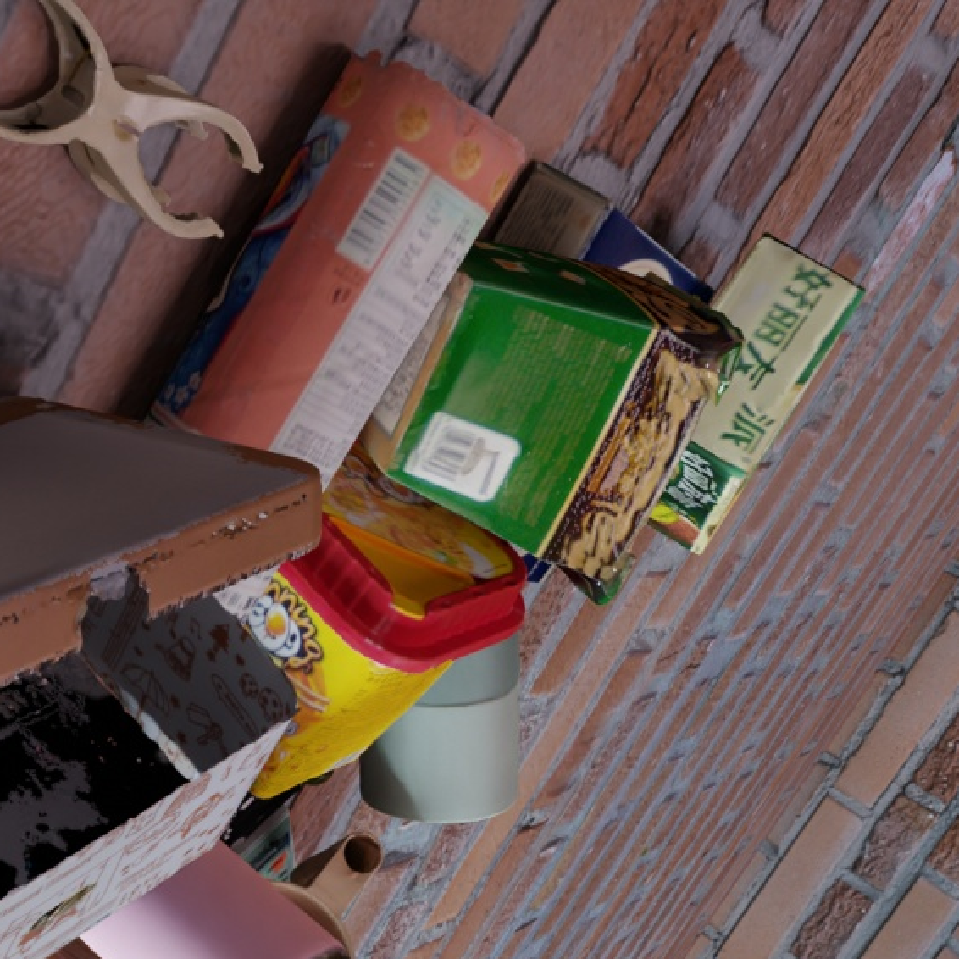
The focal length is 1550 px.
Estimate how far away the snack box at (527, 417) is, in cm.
59.9
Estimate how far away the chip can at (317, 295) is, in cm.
53.8
